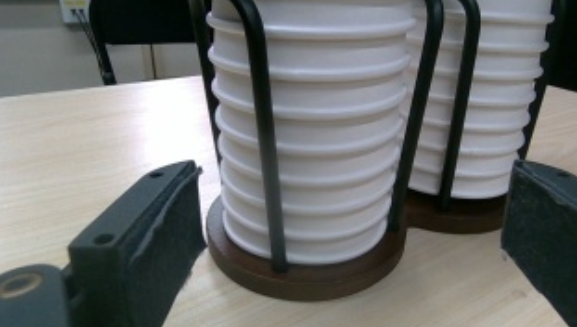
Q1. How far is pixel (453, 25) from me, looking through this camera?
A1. Approximately 188 mm

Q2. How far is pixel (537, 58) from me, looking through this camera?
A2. Approximately 200 mm

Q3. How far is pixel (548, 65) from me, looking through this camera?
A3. Approximately 222 mm

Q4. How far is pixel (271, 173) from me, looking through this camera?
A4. Approximately 159 mm

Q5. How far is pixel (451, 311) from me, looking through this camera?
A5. Approximately 173 mm

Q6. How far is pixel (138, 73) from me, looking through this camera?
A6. Approximately 1497 mm

